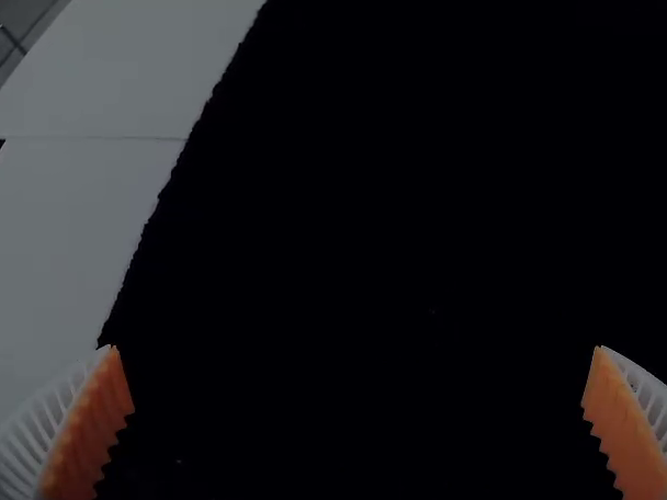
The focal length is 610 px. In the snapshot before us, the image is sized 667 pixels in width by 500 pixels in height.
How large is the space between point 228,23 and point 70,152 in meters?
0.140

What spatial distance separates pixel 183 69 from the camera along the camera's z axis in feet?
1.166

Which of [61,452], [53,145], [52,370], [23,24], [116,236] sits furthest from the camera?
[23,24]

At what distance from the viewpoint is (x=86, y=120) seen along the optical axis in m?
0.340

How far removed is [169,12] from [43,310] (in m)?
0.247

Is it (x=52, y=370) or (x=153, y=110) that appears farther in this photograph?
(x=153, y=110)

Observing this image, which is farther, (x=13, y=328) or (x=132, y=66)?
(x=132, y=66)

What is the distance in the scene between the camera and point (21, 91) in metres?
0.373

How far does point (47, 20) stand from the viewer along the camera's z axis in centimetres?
183.3

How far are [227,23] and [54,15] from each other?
188.9cm

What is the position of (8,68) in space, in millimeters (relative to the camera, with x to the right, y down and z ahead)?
(-1104, -615, 1638)

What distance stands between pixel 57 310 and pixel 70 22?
28.2 cm

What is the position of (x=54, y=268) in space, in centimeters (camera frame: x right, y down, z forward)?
(-14.3, 0.8, 27.7)

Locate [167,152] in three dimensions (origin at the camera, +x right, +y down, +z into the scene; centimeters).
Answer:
(-9.1, -5.3, 31.4)

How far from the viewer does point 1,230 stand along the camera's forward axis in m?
0.296

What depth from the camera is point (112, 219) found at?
0.291m

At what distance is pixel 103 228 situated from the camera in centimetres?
28.8

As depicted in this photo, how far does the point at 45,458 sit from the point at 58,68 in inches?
14.69

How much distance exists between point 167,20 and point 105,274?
0.217 meters

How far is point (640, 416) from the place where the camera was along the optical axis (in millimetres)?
92

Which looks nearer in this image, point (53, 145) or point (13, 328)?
point (13, 328)

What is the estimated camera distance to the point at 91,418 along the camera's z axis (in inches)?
4.08

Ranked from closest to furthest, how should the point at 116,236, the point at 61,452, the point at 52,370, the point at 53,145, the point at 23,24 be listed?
the point at 61,452
the point at 52,370
the point at 116,236
the point at 53,145
the point at 23,24
